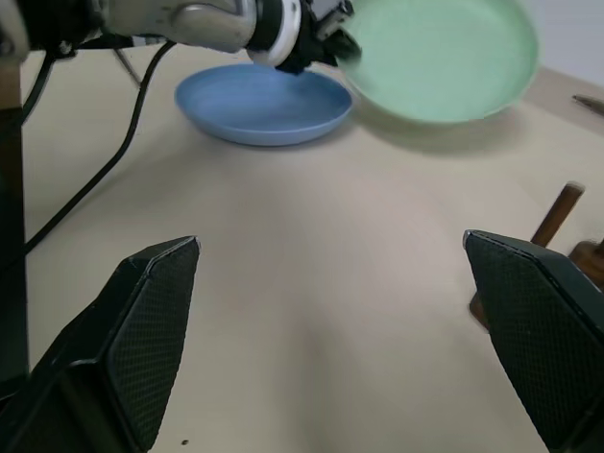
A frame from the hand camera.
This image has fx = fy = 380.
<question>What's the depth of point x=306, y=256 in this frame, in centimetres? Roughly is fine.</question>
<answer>around 25 cm</answer>
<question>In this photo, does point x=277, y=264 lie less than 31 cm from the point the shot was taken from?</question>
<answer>yes</answer>
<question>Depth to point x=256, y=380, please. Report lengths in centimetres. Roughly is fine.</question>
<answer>around 18 cm</answer>
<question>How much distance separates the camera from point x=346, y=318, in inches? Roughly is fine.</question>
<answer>around 9 in</answer>
